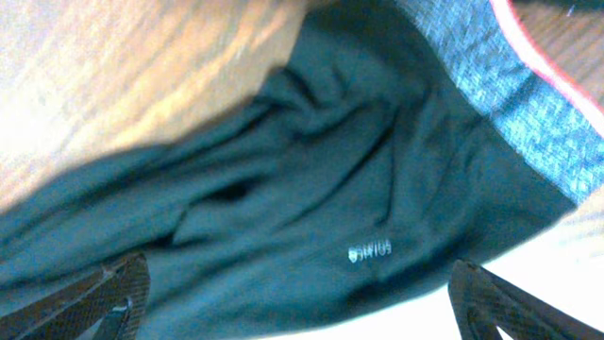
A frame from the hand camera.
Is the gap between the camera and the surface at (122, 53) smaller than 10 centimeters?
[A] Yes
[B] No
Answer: [B] No
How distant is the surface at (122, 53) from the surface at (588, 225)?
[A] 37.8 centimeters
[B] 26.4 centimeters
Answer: [A] 37.8 centimeters
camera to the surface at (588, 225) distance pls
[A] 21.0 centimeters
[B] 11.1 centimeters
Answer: [A] 21.0 centimeters
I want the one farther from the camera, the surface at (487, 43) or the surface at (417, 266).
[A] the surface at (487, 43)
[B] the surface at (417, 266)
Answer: [B] the surface at (417, 266)
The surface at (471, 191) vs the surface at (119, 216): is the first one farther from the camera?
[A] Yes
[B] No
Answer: [B] No
